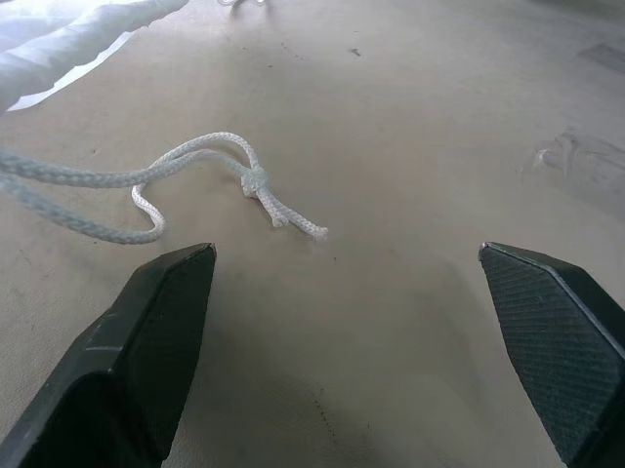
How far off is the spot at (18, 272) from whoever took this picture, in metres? Approx. 0.096 m
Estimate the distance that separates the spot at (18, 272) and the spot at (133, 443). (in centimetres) Approx. 6.1 cm
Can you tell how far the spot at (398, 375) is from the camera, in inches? Approx. 3.7 in
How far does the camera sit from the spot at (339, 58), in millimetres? Approx. 206 mm
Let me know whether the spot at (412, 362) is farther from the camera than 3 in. Yes
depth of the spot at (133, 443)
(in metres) Approx. 0.064 m
